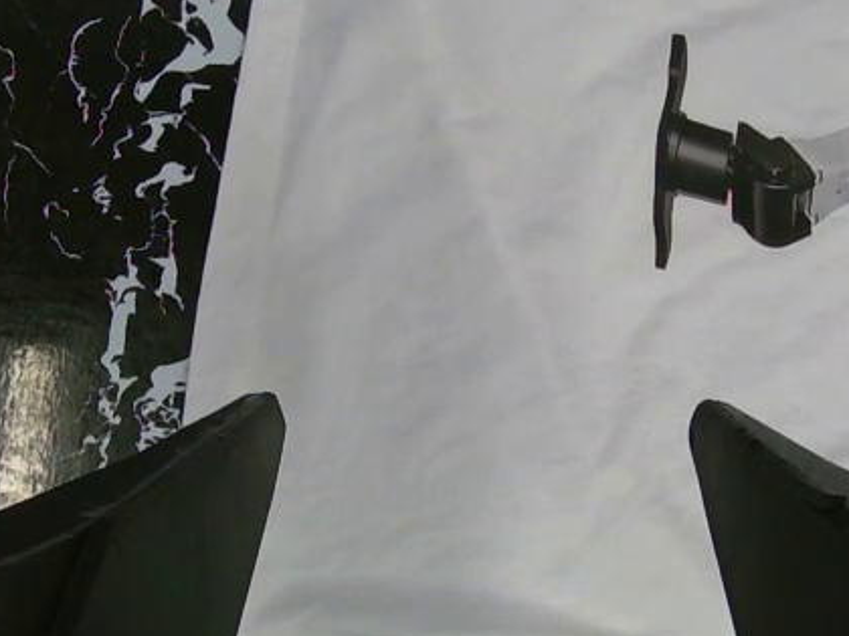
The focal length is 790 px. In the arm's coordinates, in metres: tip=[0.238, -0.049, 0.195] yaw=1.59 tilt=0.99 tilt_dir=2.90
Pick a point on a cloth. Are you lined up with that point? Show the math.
Cloth: pixel (433, 275)
Spot straight below the gripper: (323, 393)
Offset right in the picture ~ 0.045 m
Offset up in the picture ~ 0.050 m
Picture right, in the arm's axes = (cos(yaw), sin(yaw)) = (cos(1.59), sin(1.59)) = (-0.019, 1.000)
Picture up, in the arm's axes = (-sin(yaw), cos(yaw)) = (-1.000, -0.019)
Move = offset right * picture right + offset up * picture up = 0.045 * (-0.019, 1.000) + 0.050 * (-1.000, -0.019) = (-0.051, 0.044) m
Goal = tip + move = (0.238, -0.049) + (-0.051, 0.044) = (0.187, -0.005) m
Length of the move = sqrt((-0.051)**2 + 0.044**2) = 0.067 m
Lined up (within 0.02 m)? 0.067 >= 0.02, so no
